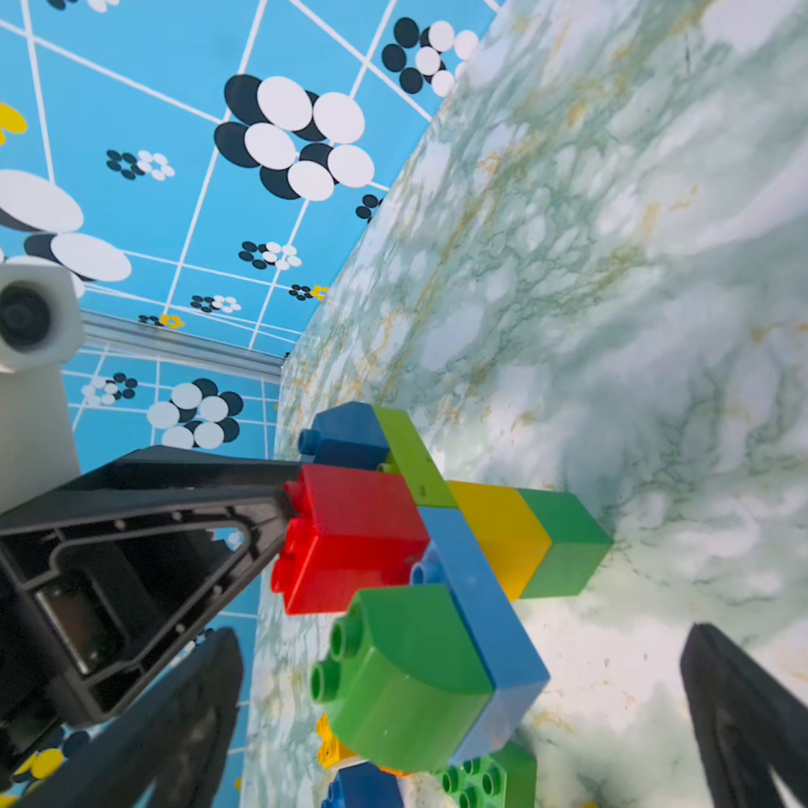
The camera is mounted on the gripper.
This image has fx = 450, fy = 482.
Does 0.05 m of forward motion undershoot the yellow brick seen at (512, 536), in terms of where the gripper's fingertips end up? yes
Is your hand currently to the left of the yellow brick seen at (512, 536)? yes
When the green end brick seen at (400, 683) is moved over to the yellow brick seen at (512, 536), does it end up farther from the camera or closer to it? farther
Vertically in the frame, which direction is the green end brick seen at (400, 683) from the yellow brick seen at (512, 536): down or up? down
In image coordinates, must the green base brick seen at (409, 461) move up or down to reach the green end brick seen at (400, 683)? down
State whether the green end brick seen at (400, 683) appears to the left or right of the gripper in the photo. left
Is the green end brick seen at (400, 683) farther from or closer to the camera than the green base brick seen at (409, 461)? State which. closer
